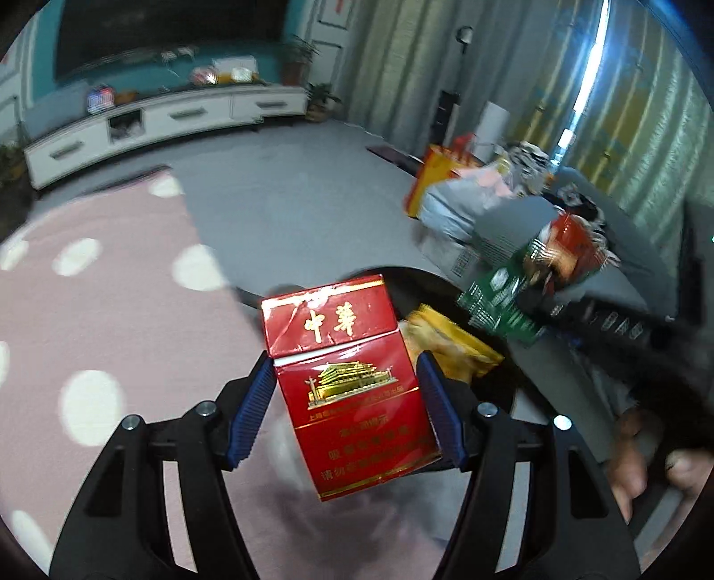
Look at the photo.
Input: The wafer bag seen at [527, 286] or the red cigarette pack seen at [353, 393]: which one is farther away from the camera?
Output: the wafer bag
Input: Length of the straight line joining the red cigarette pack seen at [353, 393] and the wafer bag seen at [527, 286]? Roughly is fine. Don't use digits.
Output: fourteen centimetres
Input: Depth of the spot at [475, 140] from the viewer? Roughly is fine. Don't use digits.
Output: one hundred thirty-two centimetres
